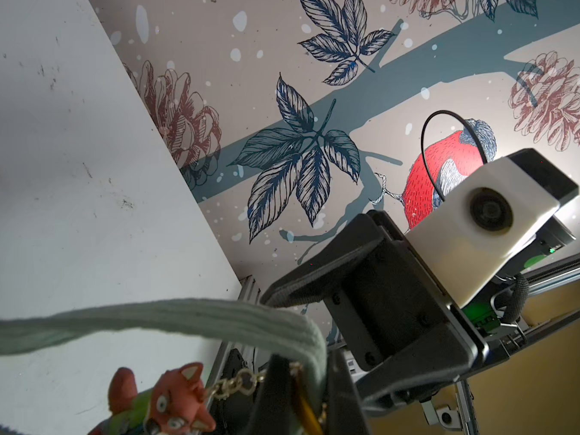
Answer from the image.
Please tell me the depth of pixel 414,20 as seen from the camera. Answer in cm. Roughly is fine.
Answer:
55
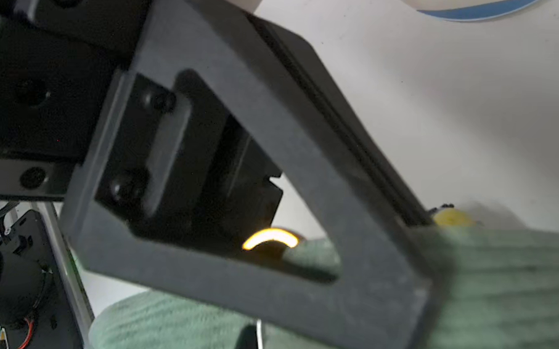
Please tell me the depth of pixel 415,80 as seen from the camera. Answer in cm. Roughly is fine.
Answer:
41
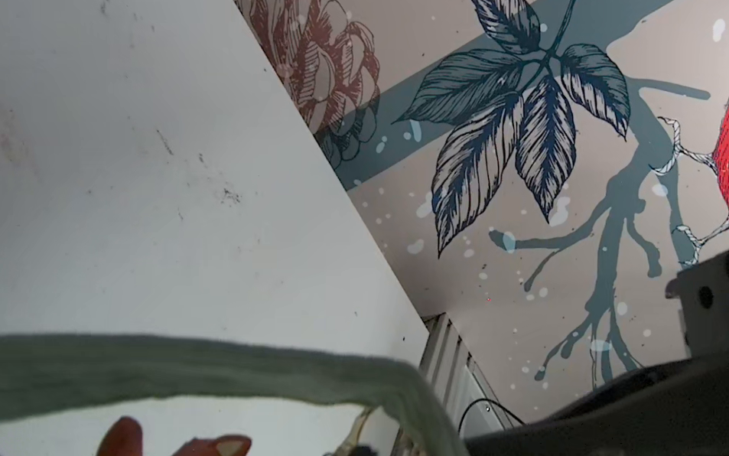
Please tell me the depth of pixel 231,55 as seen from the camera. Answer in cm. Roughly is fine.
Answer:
58
